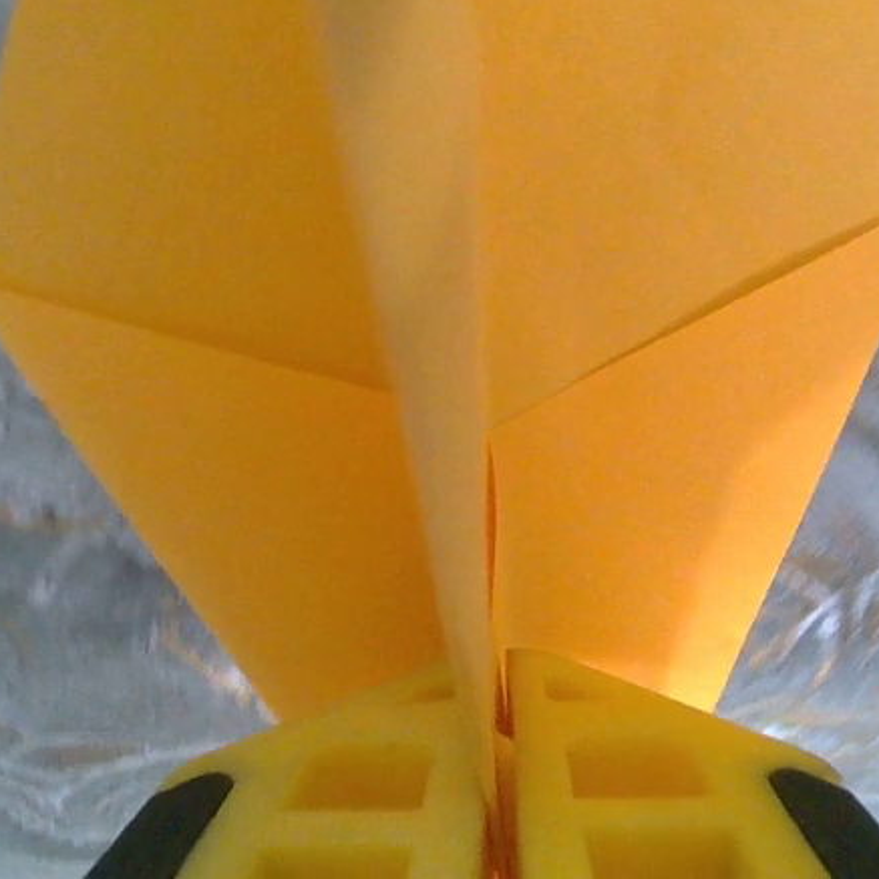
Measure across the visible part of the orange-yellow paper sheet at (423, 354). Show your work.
Real size: about 9.1 cm
Edge pixels: (11, 354), (871, 354)
Apparent size = 871 - 11 = 860 px
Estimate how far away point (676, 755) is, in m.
0.068
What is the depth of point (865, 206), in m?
0.082
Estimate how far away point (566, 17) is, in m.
0.074
